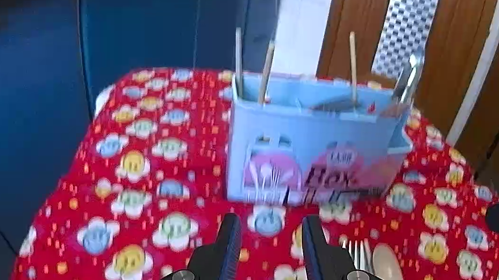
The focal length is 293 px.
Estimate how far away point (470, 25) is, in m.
1.180
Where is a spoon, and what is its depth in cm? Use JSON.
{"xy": [387, 266], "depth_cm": 22.9}
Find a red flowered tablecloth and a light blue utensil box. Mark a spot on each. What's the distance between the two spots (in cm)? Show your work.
Red flowered tablecloth: pixel (139, 201), depth: about 26.2 cm
Light blue utensil box: pixel (313, 148), depth: about 25.7 cm
Difference in the image plane: about 17.4 cm
Depth difference = 26.2 - 25.7 = 0.5 cm
Distance = sqrt(difference in the image plane^2 + depth difference^2) = sqrt(17.4^2 + 0.5^2) = 17.4 cm
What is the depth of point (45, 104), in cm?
51.9
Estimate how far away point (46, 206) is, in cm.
22.4
